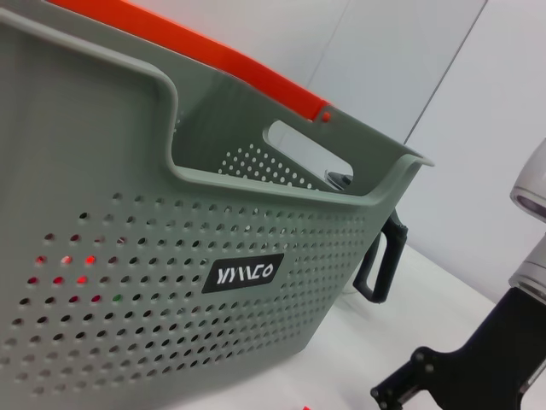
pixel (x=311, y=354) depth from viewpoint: 458 millimetres
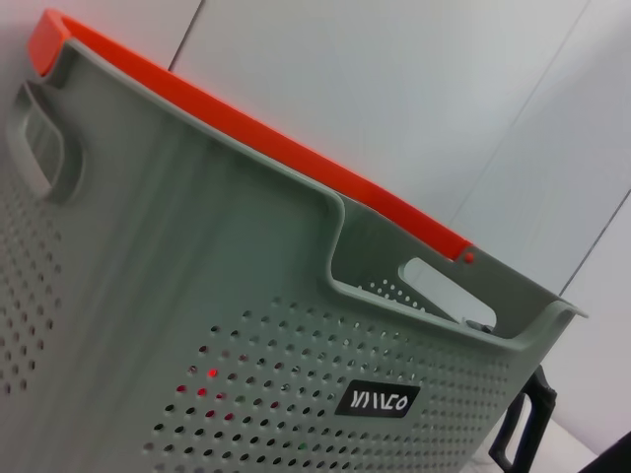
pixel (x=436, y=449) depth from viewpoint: 392 millimetres
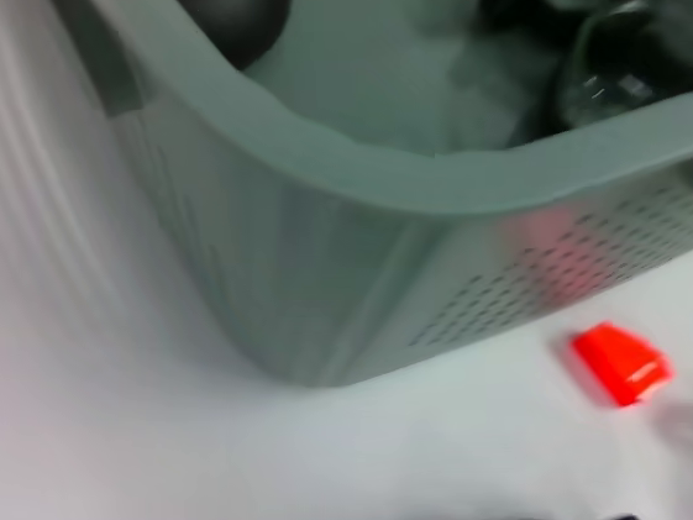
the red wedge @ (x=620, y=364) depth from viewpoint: 292 millimetres
